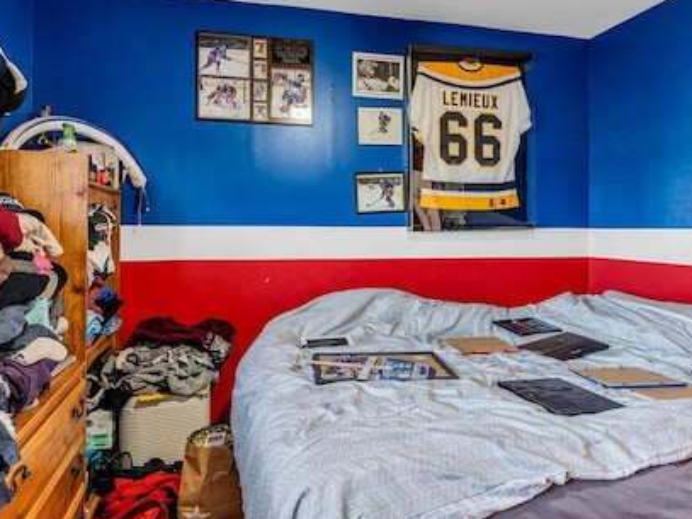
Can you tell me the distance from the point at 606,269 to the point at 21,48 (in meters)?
3.44

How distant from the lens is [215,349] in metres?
2.49

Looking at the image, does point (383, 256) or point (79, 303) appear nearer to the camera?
point (79, 303)

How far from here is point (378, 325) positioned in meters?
2.58

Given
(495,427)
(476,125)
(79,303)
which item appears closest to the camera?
(495,427)

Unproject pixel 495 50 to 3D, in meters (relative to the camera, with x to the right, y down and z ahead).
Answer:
(0.92, -1.30, 3.04)

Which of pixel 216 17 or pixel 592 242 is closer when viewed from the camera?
pixel 216 17

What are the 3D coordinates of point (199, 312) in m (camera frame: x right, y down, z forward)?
(-0.79, 0.27, 2.72)

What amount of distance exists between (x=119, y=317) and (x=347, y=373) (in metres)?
1.30

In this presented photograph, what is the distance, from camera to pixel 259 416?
166cm

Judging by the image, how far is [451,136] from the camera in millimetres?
2982

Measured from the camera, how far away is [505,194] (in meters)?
3.12

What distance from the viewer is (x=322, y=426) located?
4.88ft

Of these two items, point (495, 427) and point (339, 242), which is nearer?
point (495, 427)

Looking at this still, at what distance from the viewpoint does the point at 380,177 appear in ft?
9.56

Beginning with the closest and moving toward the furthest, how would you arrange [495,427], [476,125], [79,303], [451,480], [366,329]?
[451,480] → [495,427] → [79,303] → [366,329] → [476,125]

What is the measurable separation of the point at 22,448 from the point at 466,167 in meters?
2.56

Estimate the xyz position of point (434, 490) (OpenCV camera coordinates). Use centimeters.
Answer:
(20, 53, 121)

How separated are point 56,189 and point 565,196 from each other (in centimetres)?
285

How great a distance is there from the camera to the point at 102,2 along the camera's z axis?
98.0 inches

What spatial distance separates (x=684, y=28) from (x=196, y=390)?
3.02 meters

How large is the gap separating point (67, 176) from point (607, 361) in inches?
87.2

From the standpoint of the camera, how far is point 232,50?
264 centimetres
